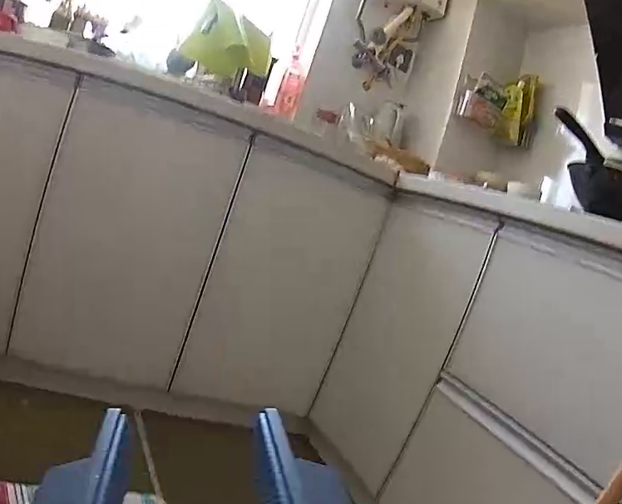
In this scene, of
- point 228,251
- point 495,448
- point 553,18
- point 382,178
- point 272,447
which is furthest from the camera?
point 553,18

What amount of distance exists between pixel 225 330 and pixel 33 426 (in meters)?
0.499

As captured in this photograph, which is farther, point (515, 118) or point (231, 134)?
point (515, 118)

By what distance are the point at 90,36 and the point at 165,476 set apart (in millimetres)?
1313

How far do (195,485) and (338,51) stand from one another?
4.790 ft

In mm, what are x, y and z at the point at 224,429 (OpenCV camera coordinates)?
(-215, 459, 1259)

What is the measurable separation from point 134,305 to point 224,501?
0.477 metres

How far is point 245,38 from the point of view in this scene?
1.322 m

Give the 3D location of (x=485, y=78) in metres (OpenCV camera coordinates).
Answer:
(0.588, -0.564, 1.550)

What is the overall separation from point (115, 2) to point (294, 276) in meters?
1.082

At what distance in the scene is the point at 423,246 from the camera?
1159 mm

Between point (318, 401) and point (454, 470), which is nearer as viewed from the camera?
point (454, 470)

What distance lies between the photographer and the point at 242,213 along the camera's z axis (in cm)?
115.0

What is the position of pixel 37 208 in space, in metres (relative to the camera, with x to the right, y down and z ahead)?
(-0.556, -0.100, 0.952)

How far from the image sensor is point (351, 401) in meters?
1.221

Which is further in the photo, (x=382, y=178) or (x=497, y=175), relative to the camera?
(x=497, y=175)

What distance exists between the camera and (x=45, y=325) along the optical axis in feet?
3.323

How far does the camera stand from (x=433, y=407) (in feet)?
3.231

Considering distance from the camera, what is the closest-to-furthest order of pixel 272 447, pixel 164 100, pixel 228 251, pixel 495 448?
pixel 272 447 → pixel 495 448 → pixel 164 100 → pixel 228 251

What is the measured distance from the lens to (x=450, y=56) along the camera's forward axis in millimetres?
1664

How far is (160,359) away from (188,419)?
0.193m

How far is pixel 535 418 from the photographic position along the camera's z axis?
77.4cm

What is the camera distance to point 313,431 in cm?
133.9
